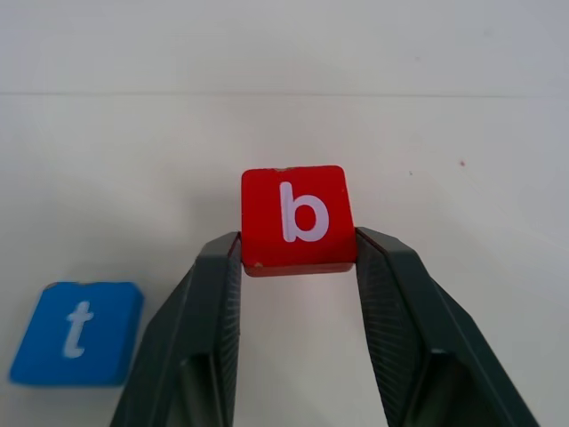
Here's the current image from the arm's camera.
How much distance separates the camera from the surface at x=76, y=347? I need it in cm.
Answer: ~10.6 cm
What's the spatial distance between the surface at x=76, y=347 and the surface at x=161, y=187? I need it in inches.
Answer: ~2.7 in
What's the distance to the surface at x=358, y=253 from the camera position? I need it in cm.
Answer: ~9.4 cm
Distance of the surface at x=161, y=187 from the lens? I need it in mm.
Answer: ~149 mm
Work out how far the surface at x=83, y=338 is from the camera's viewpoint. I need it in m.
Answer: ~0.107 m
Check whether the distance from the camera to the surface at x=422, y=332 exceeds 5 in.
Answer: no
